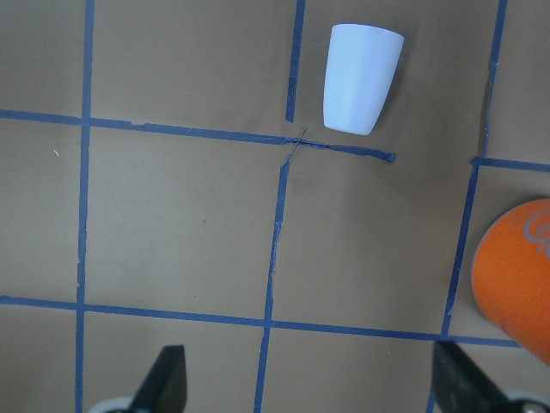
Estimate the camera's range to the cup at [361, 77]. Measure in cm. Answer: 41.5
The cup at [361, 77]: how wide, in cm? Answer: 7.2
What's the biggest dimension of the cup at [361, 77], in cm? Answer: 10.9
